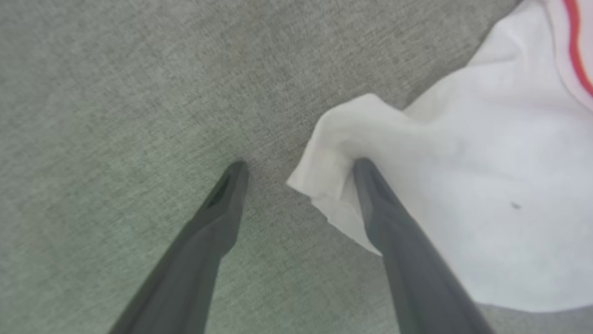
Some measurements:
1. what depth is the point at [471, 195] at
9.6 cm
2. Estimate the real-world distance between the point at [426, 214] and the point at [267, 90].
7.3 cm
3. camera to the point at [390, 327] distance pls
11.2 cm
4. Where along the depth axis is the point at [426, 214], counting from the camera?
10.0 cm
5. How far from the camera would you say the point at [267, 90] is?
9.0 cm
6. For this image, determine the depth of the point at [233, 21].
8.6 cm
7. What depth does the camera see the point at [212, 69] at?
8.9 cm
